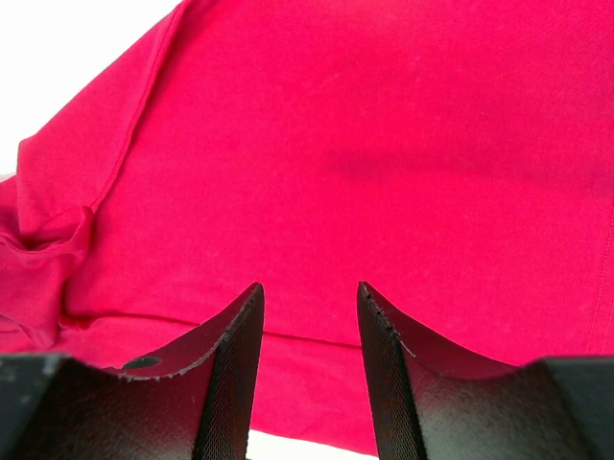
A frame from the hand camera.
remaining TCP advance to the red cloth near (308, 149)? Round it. Still 10 cm.
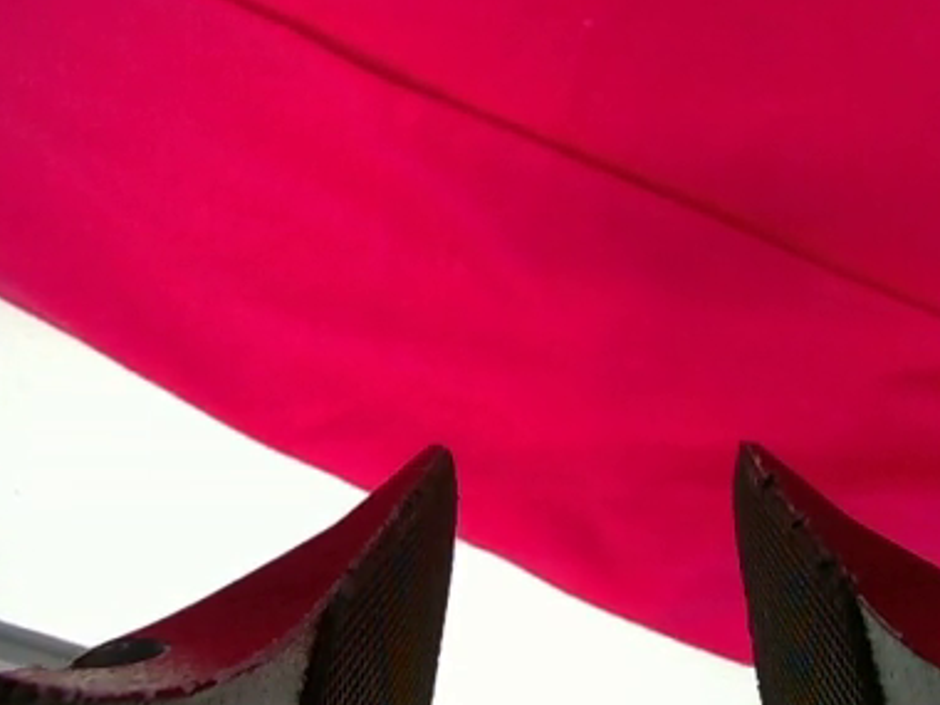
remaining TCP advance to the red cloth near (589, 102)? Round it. Still 8 cm.
